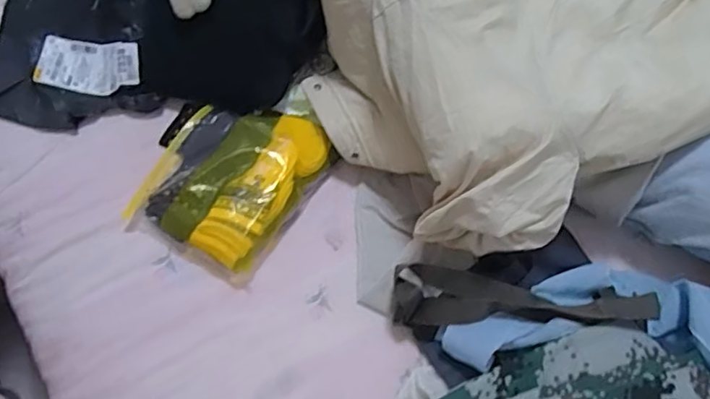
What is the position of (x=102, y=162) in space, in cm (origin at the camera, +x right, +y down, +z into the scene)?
(-35.8, -5.2, 80.7)

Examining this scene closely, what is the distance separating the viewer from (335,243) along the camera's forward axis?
789mm

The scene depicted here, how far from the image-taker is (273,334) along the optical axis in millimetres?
740

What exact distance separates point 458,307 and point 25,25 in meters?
0.76

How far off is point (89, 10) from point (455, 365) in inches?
28.27

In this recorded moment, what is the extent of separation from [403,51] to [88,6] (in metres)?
0.50

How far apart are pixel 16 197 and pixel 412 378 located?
595 millimetres

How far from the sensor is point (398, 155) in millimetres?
761

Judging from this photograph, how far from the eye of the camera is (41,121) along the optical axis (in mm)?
822

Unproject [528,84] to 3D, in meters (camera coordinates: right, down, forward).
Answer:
(0.189, -0.126, 0.621)

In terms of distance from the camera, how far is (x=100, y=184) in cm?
79.4

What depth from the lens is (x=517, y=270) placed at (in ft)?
2.30

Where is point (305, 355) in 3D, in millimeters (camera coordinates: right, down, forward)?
(-64, 202, 734)

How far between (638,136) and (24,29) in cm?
87.1

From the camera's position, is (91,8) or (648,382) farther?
(91,8)

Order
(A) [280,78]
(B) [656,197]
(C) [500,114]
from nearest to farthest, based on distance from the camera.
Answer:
(C) [500,114] < (B) [656,197] < (A) [280,78]

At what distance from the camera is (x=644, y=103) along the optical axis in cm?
63.9

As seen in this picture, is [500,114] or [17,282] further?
[17,282]

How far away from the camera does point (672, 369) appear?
649 millimetres

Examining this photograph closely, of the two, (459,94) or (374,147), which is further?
(374,147)

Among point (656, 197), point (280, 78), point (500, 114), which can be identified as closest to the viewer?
point (500, 114)

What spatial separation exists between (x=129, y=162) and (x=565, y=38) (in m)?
0.60

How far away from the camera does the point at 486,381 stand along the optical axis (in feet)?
2.18
